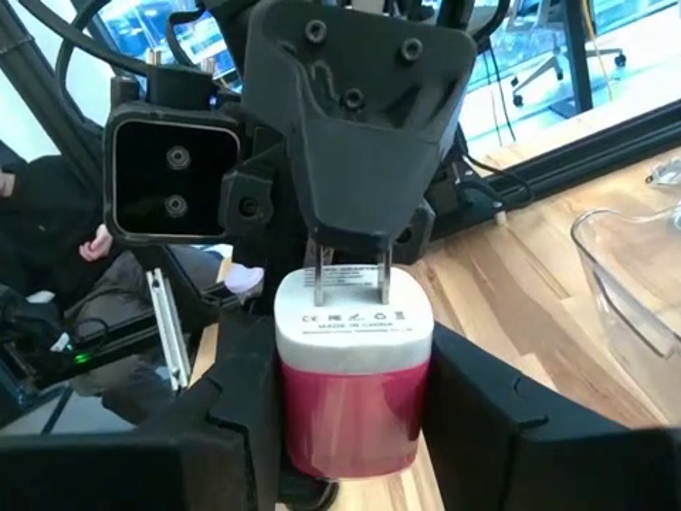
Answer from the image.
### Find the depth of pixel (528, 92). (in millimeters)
Approximately 2901mm

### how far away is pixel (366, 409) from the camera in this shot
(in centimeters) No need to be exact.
Approximately 9cm

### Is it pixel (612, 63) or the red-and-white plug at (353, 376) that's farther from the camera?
Pixel (612, 63)

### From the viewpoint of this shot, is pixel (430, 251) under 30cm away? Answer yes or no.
No

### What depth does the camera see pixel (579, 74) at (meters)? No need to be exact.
Approximately 2.37m

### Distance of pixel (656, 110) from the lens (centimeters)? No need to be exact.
Approximately 61cm

